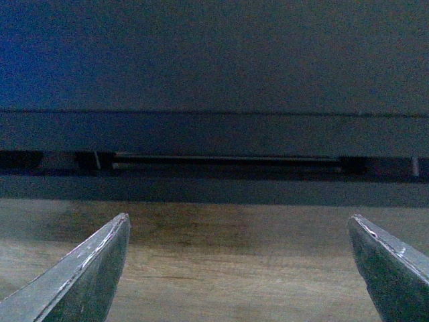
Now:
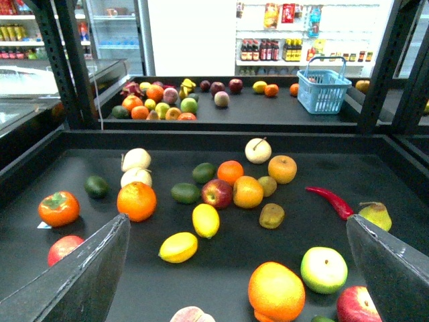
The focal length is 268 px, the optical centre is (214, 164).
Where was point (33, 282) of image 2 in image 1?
on the gripper
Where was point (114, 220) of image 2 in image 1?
on the gripper
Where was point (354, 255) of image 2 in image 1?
on the gripper
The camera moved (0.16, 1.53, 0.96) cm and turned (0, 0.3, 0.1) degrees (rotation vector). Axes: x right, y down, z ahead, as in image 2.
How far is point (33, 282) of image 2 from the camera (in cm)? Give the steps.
Same point in image 1: it moves with the camera, so can't triangulate
Depth by eye ≈ 6.3 cm
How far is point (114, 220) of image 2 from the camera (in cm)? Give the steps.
Same point in image 1: it moves with the camera, so can't triangulate
Depth by eye ≈ 9.3 cm
